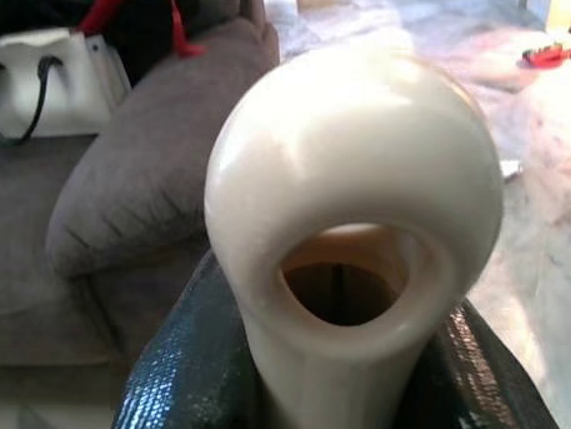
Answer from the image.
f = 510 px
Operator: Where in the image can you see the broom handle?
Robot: (351, 243)
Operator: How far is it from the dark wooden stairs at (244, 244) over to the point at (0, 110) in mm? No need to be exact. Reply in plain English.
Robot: I can't tell, because I don't see any dark wooden stairs.
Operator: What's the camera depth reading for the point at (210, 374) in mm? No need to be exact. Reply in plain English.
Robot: Approximately 61 millimeters.
